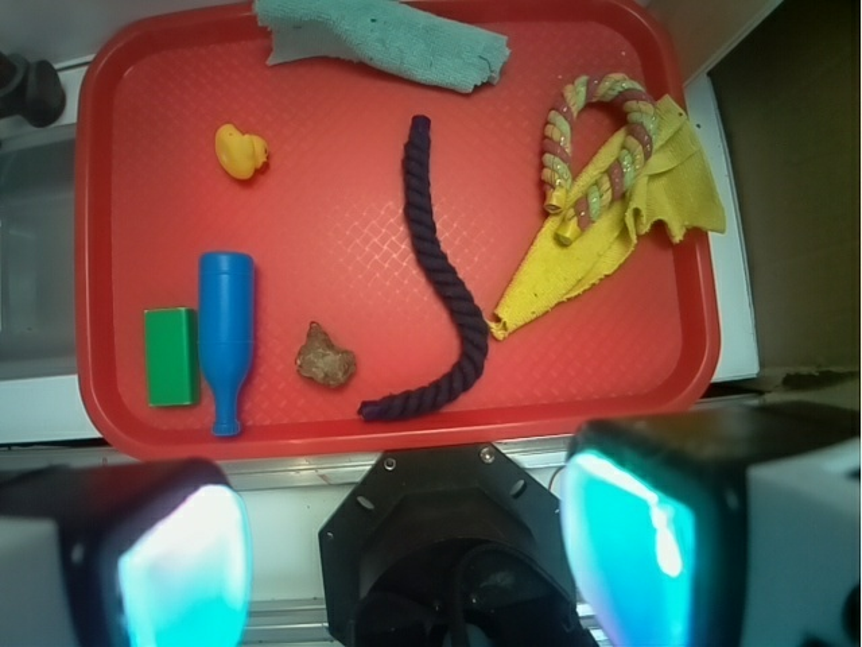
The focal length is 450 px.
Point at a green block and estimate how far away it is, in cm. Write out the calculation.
Location: (170, 355)
Opposite edges: (170, 309), (174, 406)
Size in pixels = sqrt((174 - 170)**2 + (406 - 309)**2) = 97 px
True size ~ 6.0 cm
Distance = focal length * true size / size in pixels = 450 * 6.0 / 97 = 27.8 cm
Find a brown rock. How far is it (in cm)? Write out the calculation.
Location: (323, 357)
Opposite edges: (303, 344), (348, 381)
Size in pixels = sqrt((348 - 303)**2 + (381 - 344)**2) = 58 px
True size ~ 3.4 cm
Distance = focal length * true size / size in pixels = 450 * 3.4 / 58 = 26.4 cm
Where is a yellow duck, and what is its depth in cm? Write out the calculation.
Location: (243, 150)
Opposite edges: (214, 143), (264, 164)
Size in pixels = sqrt((264 - 214)**2 + (164 - 143)**2) = 54 px
True size ~ 3.2 cm
Distance = focal length * true size / size in pixels = 450 * 3.2 / 54 = 26.7 cm
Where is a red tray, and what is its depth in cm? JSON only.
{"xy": [593, 365], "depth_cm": 27.8}
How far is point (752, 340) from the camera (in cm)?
28.5
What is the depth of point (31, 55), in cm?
28.4
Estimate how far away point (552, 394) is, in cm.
27.7
